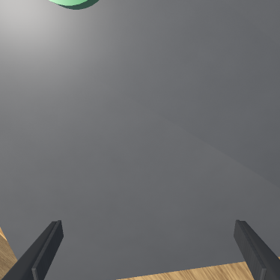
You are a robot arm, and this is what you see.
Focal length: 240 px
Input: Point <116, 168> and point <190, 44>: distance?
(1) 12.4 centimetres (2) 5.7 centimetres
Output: (1) 12.4 centimetres
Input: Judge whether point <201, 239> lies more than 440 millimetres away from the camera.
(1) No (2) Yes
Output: (1) No
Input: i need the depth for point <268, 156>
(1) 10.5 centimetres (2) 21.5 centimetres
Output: (2) 21.5 centimetres
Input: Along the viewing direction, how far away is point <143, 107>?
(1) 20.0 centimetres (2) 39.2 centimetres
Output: (1) 20.0 centimetres
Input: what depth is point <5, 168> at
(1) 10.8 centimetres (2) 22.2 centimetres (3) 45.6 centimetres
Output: (2) 22.2 centimetres
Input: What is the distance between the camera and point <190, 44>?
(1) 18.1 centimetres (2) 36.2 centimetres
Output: (1) 18.1 centimetres
